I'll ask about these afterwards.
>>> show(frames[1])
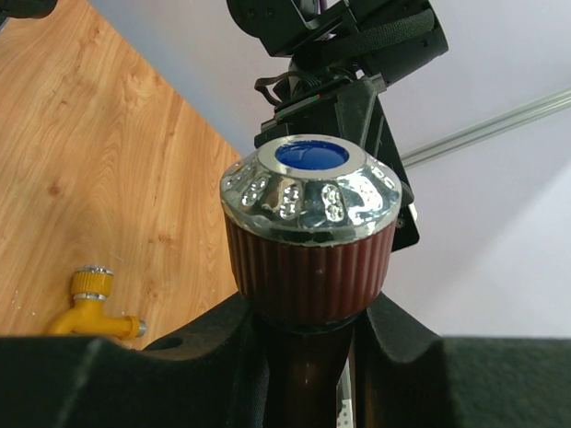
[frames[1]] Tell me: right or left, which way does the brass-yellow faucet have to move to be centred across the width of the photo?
right
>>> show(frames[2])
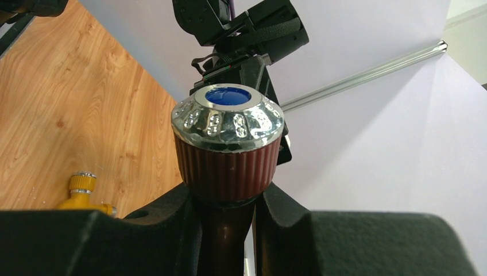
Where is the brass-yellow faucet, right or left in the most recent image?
left
